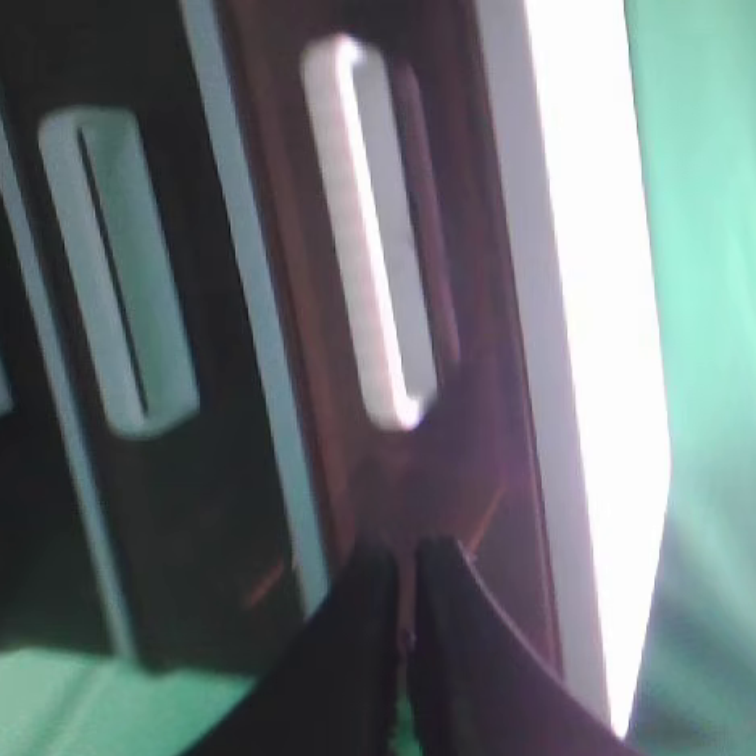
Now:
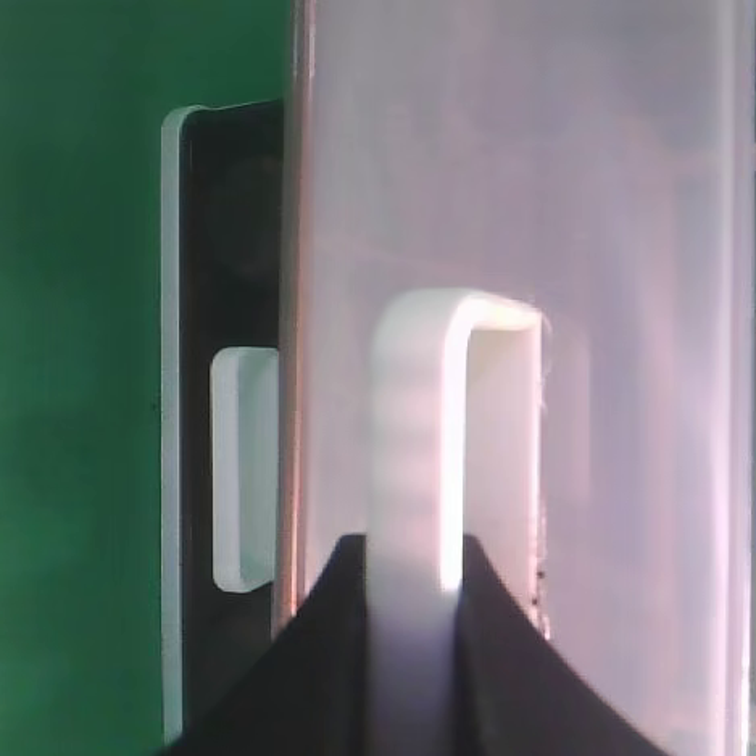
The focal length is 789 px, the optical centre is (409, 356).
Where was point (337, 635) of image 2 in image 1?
on the gripper
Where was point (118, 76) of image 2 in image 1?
out of view
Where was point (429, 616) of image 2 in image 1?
moved
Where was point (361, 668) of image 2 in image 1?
on the gripper
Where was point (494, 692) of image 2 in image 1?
on the gripper
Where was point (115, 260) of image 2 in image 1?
out of view
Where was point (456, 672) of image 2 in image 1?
on the gripper
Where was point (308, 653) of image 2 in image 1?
on the gripper
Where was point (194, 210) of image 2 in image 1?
out of view
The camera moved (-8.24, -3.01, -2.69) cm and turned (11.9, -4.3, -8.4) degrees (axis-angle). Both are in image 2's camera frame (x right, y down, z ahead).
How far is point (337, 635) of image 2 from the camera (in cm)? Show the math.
In image 1: it moves with the camera, so can't triangulate
Estimated depth ≈ 8.6 cm
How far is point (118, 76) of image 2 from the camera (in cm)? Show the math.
In image 1: out of view, so can't triangulate
Estimated depth ≈ 36.9 cm
